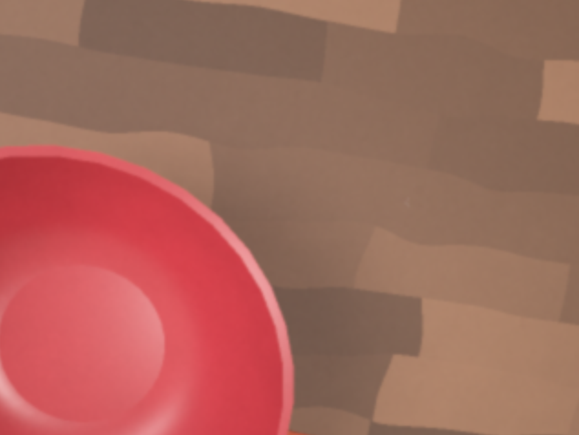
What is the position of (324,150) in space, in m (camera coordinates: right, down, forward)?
(0.013, -0.025, 0.239)

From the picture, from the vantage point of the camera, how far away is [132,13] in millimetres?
226

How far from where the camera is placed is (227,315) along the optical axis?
8.77 inches

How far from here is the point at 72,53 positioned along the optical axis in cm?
22.6

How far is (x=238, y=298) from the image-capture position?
0.701 ft

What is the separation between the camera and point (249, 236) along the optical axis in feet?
0.790

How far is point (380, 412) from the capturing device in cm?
25.6

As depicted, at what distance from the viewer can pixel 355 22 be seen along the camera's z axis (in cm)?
23.4

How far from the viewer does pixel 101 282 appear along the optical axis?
232 mm
